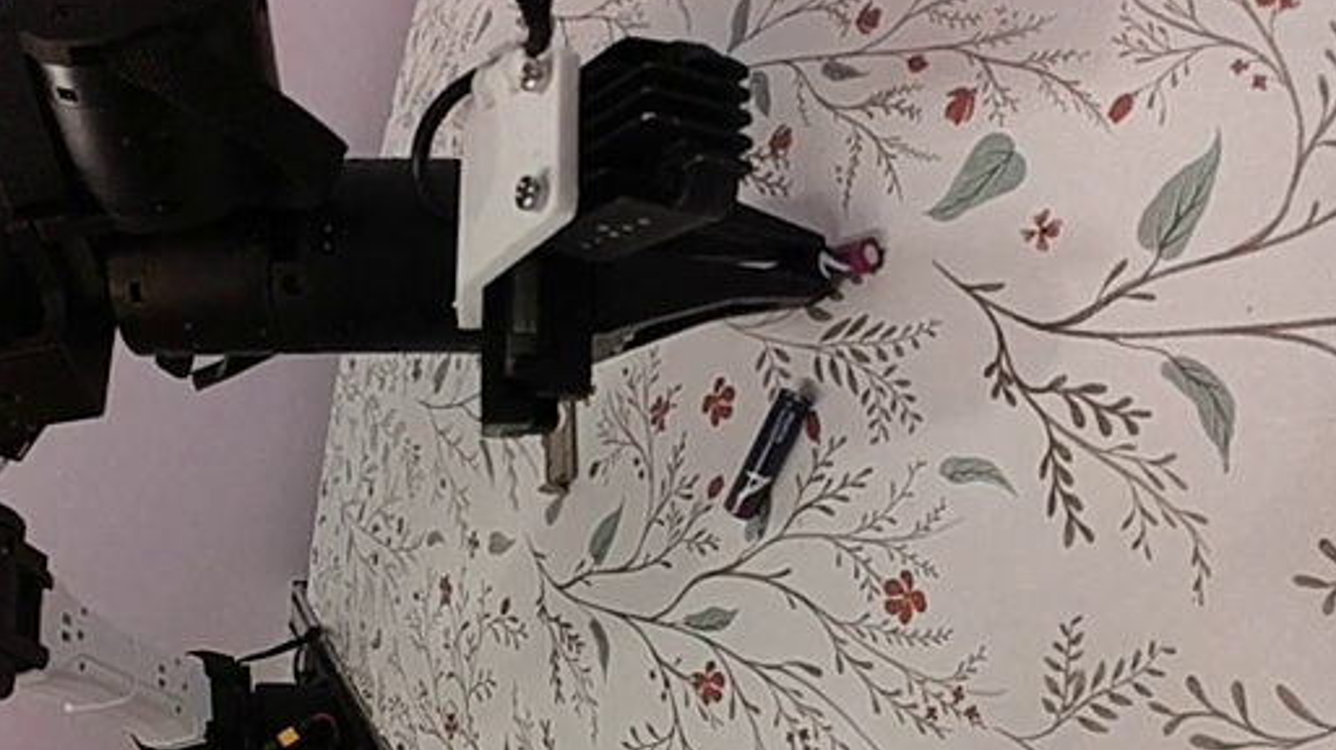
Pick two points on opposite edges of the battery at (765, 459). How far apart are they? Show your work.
Actual size ≈ 4.5 cm
Endpoints: (738, 517), (798, 392)
Size in pixels = √((798 − 738)² + (517 − 392)²) = 139 px
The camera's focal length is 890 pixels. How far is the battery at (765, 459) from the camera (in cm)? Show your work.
Distance from the camera = focal length × actual size / size in pixels = 890 × 4.5 / 139 = 28.8 cm
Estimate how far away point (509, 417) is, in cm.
22.4
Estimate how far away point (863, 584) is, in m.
0.24
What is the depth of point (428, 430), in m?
0.55
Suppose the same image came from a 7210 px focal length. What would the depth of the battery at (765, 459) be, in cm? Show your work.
Distance from the camera = focal length × actual size / size in pixels = 7210 × 4.5 / 139 = 233.4 cm
